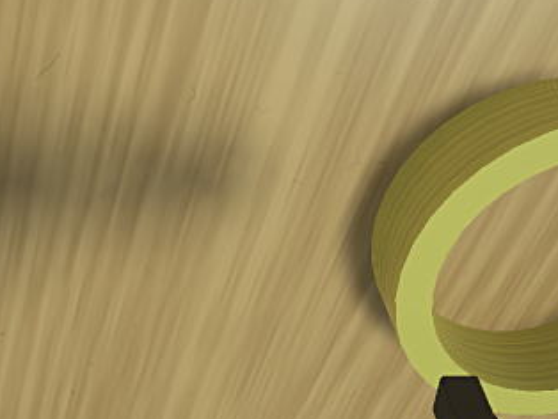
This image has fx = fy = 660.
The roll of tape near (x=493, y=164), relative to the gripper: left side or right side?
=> Right
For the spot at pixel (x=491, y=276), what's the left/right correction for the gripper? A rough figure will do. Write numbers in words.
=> Eight centimetres to the right
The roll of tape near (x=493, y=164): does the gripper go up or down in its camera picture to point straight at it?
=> Up
